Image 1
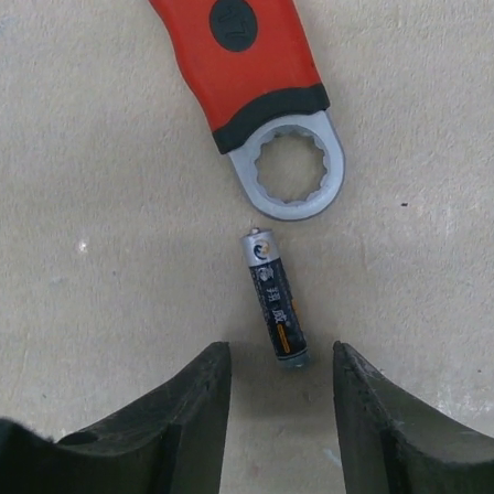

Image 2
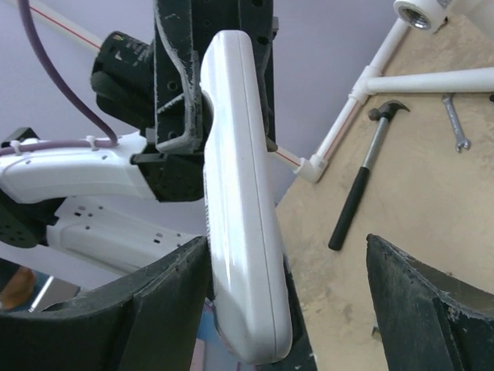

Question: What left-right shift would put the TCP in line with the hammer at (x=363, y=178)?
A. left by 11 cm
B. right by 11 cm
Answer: B

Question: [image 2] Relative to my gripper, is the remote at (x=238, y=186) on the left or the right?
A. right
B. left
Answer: B

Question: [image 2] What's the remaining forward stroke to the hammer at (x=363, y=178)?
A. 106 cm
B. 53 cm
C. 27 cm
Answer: C

